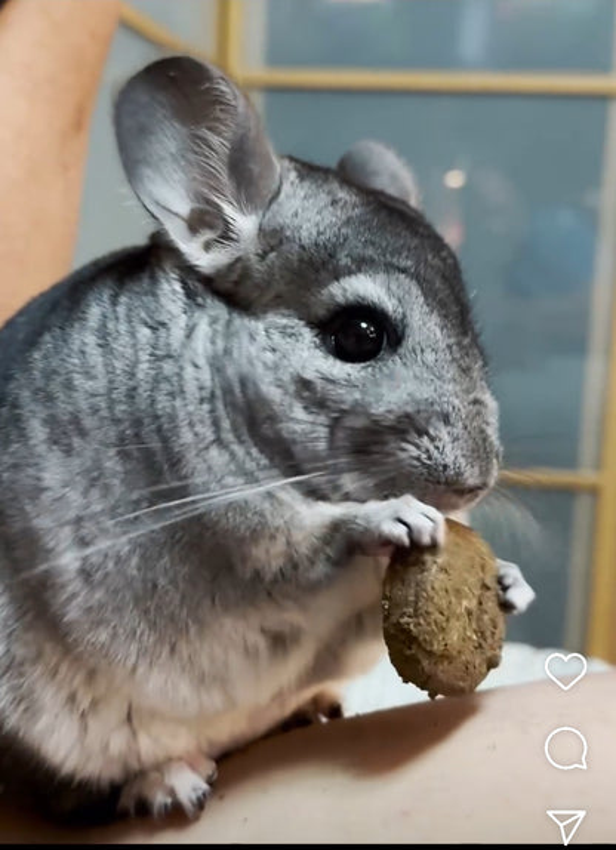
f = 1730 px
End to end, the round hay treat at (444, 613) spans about 40 mm.
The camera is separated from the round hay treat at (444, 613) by 395 mm.
